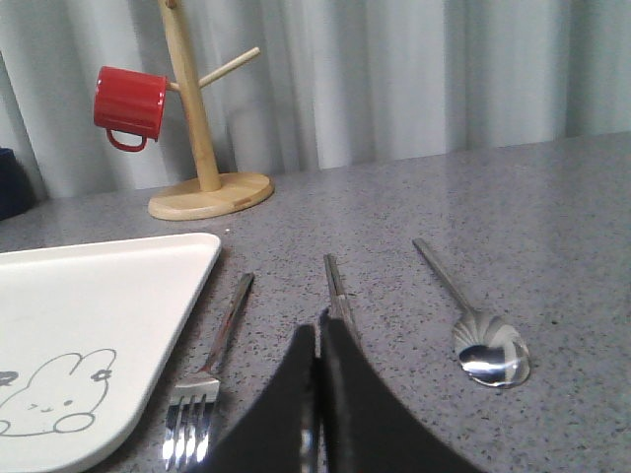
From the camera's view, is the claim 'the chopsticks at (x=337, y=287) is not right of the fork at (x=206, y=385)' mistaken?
Yes
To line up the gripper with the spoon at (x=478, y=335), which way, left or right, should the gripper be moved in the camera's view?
Right
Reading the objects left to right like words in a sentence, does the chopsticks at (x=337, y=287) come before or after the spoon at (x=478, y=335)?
Before
